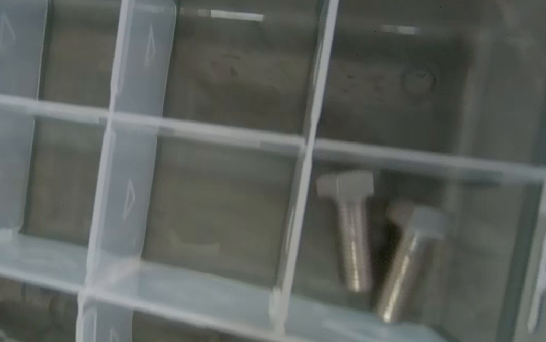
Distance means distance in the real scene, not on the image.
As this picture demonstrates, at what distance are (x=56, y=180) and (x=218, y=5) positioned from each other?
0.120 m

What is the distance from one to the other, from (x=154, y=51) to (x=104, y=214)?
72 mm

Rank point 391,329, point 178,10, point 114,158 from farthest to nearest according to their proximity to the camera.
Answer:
point 178,10
point 391,329
point 114,158

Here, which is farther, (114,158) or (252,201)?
(252,201)

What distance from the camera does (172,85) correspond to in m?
0.178

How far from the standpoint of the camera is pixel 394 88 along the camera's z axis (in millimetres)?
179

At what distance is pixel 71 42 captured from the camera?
179 millimetres

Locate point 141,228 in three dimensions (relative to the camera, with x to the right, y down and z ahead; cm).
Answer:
(-6.6, 2.7, 16.4)

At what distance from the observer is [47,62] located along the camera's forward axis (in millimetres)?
178

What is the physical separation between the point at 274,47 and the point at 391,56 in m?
0.053

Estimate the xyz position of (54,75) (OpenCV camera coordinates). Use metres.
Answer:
(-0.119, -0.049, 0.177)

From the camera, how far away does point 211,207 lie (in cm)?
17.3

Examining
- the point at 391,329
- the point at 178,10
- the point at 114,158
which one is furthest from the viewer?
the point at 178,10

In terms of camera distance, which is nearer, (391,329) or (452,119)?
(391,329)

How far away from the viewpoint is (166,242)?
0.564ft

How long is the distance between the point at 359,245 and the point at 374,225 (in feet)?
0.062

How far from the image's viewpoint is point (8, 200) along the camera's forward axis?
6.25 inches

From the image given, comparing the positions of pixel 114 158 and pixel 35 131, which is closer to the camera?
pixel 114 158

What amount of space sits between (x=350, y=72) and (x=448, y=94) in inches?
1.71

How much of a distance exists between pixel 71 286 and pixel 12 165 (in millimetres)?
85

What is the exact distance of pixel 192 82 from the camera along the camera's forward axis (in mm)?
178

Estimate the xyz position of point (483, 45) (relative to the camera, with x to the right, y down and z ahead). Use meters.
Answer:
(0.089, -0.050, 0.182)

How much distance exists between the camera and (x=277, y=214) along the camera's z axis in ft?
0.570
